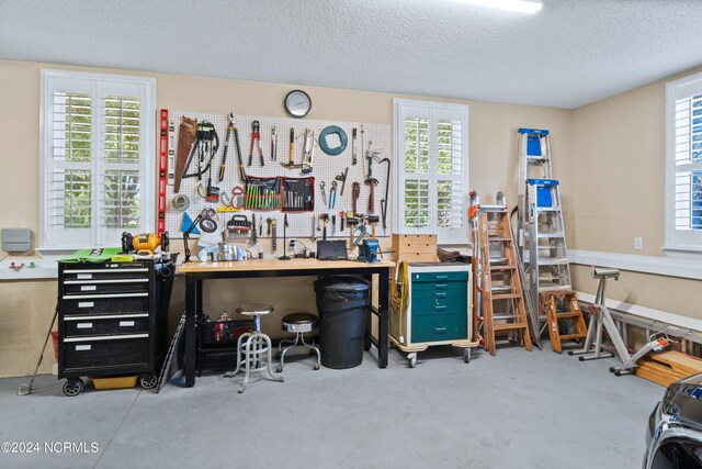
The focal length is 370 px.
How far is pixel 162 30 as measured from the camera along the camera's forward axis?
2807mm

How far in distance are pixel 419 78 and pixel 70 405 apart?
13.4 ft

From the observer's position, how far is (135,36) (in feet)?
9.53

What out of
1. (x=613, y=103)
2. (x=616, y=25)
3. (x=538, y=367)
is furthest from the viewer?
(x=613, y=103)

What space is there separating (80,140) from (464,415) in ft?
13.2

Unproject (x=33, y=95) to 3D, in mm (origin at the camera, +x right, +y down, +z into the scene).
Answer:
(-2868, -1258, 3369)

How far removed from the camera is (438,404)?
276 cm

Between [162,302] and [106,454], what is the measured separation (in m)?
1.30

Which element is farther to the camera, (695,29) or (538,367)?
(538,367)

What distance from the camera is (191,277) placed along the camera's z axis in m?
3.03

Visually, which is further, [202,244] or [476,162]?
[476,162]

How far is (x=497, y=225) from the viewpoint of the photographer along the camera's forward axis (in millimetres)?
4367

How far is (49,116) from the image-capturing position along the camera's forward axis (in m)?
3.38

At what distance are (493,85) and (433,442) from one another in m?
3.43

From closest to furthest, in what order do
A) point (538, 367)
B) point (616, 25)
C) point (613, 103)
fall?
point (616, 25) < point (538, 367) < point (613, 103)

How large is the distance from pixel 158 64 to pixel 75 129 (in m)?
0.98

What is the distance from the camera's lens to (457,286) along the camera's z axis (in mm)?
3664

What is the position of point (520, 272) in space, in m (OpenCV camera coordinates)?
(1.97, 0.45, 4.33)

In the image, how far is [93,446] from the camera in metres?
2.23

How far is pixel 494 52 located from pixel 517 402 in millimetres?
2816

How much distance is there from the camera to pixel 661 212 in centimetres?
371

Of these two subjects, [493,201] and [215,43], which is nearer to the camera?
[215,43]

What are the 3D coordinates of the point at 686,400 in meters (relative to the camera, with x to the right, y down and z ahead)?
(1.00, 0.50, 1.12)
